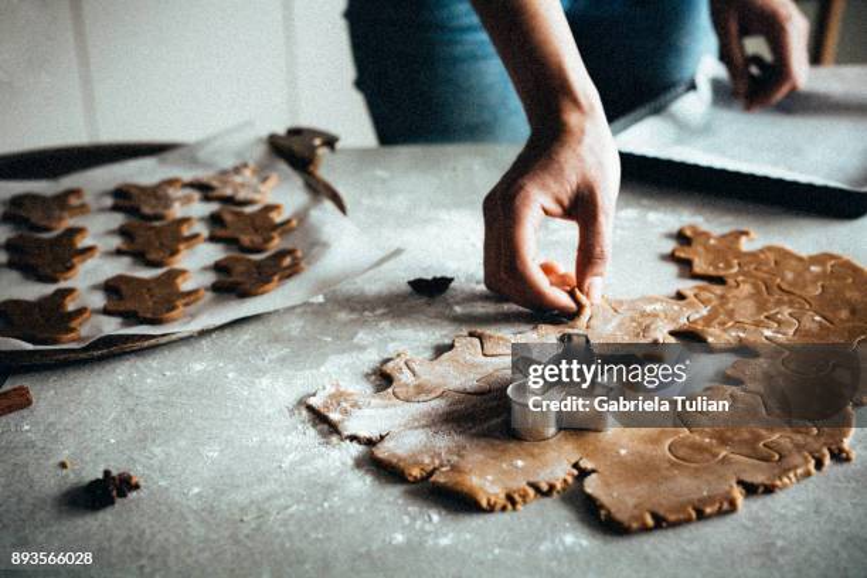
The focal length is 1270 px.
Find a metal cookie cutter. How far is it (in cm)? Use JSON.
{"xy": [551, 418], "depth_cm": 78.8}
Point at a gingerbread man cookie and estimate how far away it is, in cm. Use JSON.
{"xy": [150, 296], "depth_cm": 100.9}
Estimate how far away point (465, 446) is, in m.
0.791
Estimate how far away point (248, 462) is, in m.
0.795
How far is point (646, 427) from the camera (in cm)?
79.9
